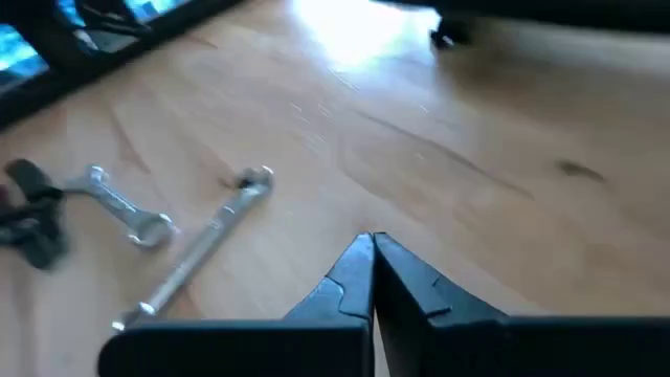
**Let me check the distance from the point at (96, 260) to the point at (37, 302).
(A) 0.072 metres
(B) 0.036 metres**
B

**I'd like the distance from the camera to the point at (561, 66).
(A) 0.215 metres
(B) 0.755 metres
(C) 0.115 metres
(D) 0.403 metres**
A

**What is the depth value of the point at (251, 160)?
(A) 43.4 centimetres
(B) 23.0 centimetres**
B

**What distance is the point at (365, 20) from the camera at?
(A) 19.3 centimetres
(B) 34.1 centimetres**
B

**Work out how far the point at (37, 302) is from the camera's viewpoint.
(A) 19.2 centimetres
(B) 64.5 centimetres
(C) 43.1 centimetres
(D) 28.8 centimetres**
A

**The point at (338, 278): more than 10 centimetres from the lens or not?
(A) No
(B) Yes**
A

